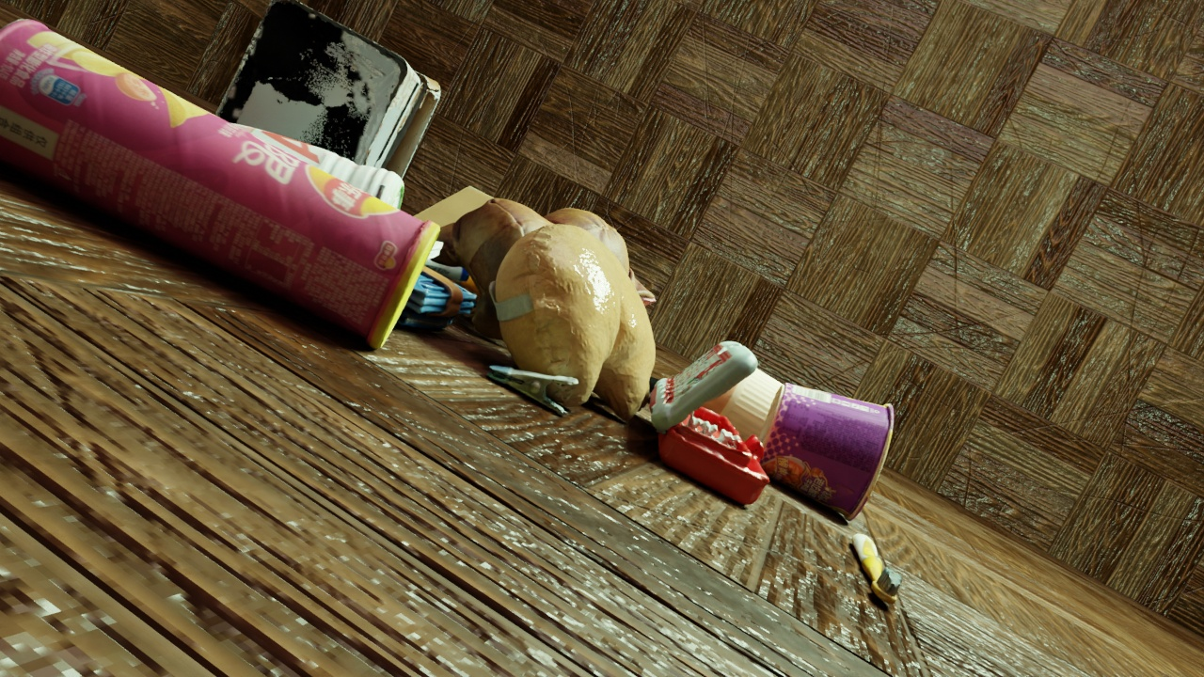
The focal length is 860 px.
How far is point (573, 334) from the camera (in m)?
0.615
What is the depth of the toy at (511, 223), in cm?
76.9
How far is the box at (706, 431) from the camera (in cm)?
64.2
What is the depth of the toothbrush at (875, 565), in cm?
56.1
